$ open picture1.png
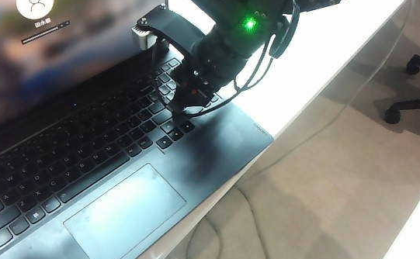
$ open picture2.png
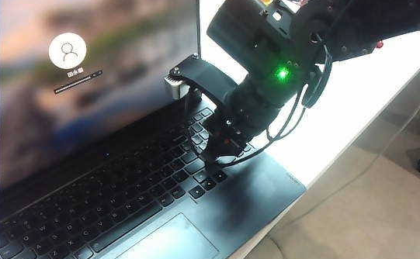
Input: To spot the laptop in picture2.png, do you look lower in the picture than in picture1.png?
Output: yes
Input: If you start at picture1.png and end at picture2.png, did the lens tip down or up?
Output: up
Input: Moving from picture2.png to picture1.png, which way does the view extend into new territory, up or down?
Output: down
